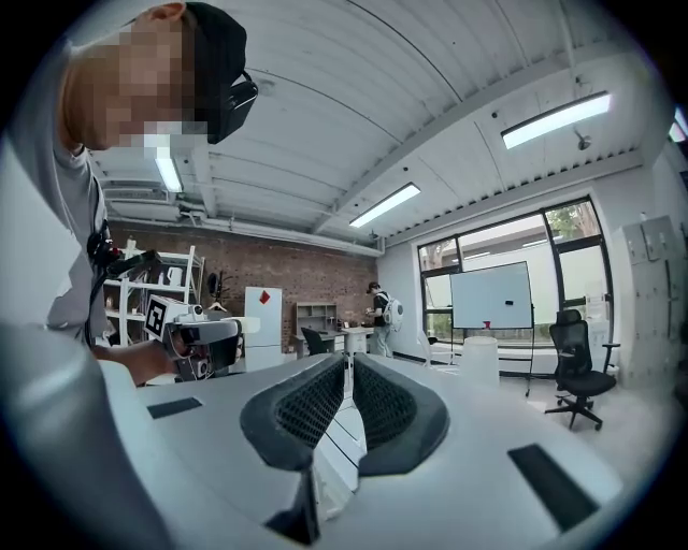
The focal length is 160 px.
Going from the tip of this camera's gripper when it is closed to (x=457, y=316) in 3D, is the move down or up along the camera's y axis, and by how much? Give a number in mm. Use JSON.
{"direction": "down", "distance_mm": 621}

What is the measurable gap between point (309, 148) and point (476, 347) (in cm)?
209.0

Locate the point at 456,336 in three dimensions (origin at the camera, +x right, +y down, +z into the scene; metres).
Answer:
(2.215, 1.241, 2.766)

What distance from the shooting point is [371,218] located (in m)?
2.337

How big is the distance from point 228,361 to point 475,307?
2.882 m

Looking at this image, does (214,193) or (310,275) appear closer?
(214,193)

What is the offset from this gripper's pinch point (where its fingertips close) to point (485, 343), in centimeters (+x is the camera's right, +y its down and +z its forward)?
(46.8, 17.3, 30.7)

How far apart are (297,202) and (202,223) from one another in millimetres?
1624

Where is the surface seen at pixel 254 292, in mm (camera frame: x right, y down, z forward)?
(-1291, 253, 2115)

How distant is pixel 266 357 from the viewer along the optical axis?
2.060 metres

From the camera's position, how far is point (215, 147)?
1.214 m

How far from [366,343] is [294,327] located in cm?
148.7

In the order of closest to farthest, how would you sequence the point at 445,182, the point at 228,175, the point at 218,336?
1. the point at 218,336
2. the point at 228,175
3. the point at 445,182

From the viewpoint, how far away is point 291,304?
3005 mm

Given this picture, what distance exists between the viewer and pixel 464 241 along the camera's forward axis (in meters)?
2.820

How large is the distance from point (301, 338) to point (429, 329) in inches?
108.65

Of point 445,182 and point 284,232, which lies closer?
point 445,182

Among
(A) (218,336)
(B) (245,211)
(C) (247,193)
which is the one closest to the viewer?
(A) (218,336)

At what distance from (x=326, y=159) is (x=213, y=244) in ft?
7.685

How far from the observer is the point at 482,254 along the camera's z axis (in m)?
2.545

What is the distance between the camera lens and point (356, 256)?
13.338ft

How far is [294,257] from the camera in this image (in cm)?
317.8

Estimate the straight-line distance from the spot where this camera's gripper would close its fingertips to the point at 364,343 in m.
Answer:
3.374

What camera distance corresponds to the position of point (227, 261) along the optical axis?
2.458 m

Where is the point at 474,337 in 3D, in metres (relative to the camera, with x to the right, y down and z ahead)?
(0.492, 0.241, 0.500)

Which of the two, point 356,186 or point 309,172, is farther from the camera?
point 356,186

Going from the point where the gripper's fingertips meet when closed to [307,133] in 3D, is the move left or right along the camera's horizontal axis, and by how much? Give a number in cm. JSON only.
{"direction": "left", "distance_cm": 36.4}
